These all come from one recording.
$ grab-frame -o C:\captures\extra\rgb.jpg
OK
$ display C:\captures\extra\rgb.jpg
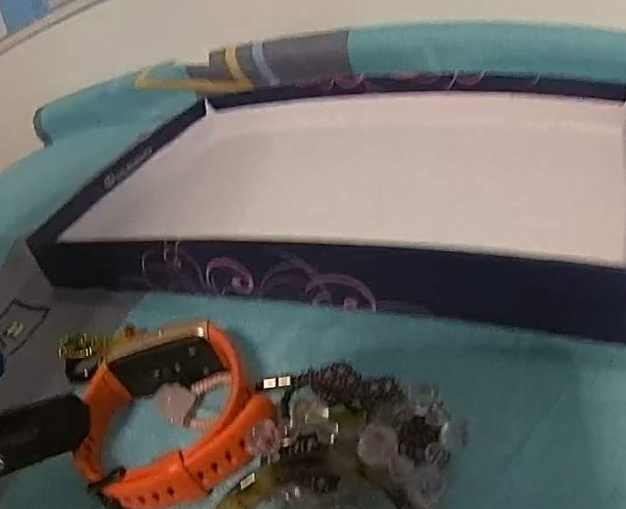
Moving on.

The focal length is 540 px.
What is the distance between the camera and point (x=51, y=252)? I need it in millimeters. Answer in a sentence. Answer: In camera coordinates, point (x=51, y=252) has a depth of 264 millimetres.
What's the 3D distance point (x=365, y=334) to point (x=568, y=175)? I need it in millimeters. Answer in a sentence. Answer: The estimated distance from point (x=568, y=175) to point (x=365, y=334) is 138 millimetres.
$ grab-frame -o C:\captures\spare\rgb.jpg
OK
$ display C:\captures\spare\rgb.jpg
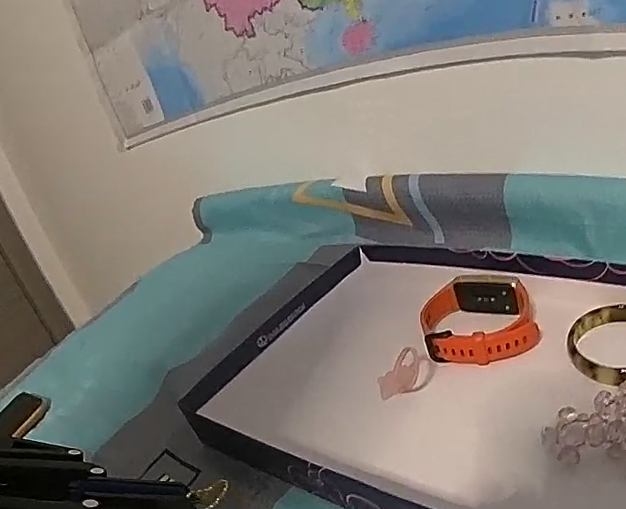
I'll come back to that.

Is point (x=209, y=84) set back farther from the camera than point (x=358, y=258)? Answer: yes
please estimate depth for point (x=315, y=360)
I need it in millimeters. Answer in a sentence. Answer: From the viewpoint of this photo, point (x=315, y=360) is 339 millimetres away.
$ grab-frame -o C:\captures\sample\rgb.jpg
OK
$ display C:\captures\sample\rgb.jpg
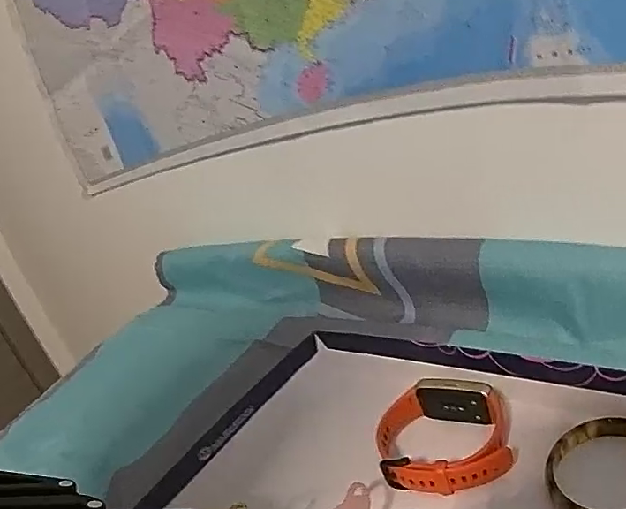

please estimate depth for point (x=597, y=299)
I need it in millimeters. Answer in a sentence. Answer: The depth at point (x=597, y=299) is 299 millimetres.
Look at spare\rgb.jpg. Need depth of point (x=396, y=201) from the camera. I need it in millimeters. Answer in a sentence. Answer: From the look of it, point (x=396, y=201) is 483 millimetres from the camera.
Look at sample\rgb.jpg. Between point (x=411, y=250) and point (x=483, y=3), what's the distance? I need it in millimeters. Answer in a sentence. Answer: The actual distance between point (x=411, y=250) and point (x=483, y=3) is close to 189 millimetres.
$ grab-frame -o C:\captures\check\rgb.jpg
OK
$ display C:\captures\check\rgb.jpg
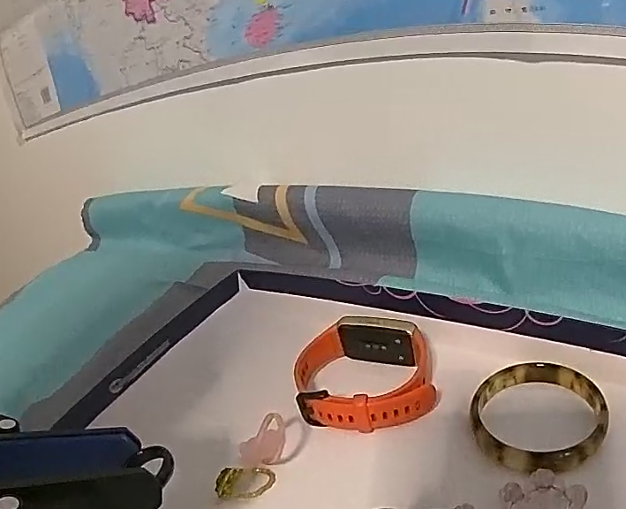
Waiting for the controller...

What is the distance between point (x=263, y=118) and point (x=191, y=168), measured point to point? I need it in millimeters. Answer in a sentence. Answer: distance from point (x=263, y=118) to point (x=191, y=168) is roughly 114 millimetres
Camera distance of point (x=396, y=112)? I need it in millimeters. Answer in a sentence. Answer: The camera sees point (x=396, y=112) at a depth of 358 millimetres.
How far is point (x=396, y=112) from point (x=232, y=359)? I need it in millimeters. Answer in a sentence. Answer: The estimated distance from point (x=232, y=359) to point (x=396, y=112) is 194 millimetres.
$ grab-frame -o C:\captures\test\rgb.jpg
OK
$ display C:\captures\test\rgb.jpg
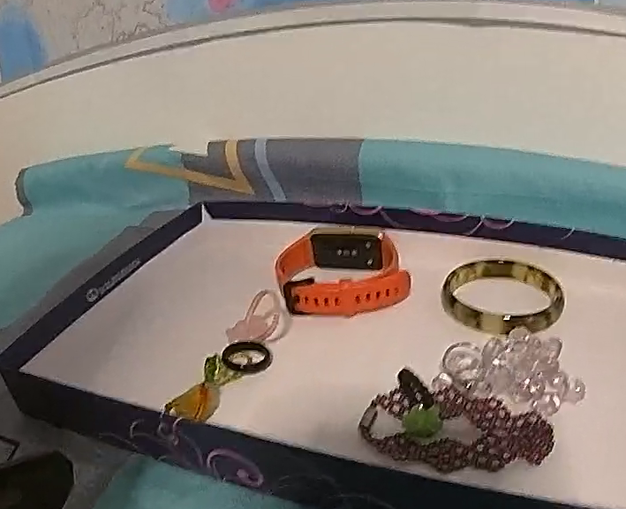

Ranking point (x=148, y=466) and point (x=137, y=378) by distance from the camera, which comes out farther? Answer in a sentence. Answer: From the camera's viewpoint, the farther of point (x=148, y=466) and point (x=137, y=378) is point (x=137, y=378).
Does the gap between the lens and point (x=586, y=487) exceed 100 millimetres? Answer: yes
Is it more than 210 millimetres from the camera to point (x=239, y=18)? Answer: yes
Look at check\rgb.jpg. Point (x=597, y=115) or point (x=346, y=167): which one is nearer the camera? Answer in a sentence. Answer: In the comparison between point (x=597, y=115) and point (x=346, y=167), the closer to the camera is point (x=597, y=115).
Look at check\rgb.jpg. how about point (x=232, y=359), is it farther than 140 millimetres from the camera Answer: yes
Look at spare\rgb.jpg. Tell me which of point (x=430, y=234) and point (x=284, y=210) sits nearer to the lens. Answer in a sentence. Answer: In the depth comparison of point (x=430, y=234) and point (x=284, y=210), the closer one is point (x=430, y=234).
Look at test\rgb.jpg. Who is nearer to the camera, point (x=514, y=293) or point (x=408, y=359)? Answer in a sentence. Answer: Between point (x=514, y=293) and point (x=408, y=359), the one that comes first in depth is point (x=408, y=359).
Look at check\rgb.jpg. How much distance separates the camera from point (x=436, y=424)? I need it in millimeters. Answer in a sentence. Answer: Measured from the camera, point (x=436, y=424) is 227 millimetres away.
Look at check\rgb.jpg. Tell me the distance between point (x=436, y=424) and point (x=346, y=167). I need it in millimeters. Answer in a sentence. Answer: Point (x=436, y=424) and point (x=346, y=167) sit about 228 millimetres from each other.
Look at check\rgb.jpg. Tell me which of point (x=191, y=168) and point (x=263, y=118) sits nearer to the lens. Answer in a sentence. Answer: In the depth comparison of point (x=191, y=168) and point (x=263, y=118), the closer one is point (x=263, y=118).
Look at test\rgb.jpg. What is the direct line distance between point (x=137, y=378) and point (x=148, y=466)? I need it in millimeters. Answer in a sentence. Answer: The vector from point (x=137, y=378) to point (x=148, y=466) has a length of 58 millimetres.
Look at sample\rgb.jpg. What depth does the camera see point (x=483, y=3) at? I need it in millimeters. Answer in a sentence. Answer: Seen from the camera, point (x=483, y=3) lies at a depth of 289 millimetres.
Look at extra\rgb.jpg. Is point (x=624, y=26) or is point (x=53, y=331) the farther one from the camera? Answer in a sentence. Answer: Between point (x=624, y=26) and point (x=53, y=331), the more distant from the lens is point (x=624, y=26).
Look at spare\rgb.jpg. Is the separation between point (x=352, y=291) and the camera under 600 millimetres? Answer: yes
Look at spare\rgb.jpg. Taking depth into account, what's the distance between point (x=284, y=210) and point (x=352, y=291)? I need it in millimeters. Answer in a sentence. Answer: The estimated distance from point (x=352, y=291) to point (x=284, y=210) is 227 millimetres.
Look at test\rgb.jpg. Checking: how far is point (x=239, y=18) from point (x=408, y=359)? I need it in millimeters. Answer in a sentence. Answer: Between point (x=239, y=18) and point (x=408, y=359), the distance is 328 millimetres.
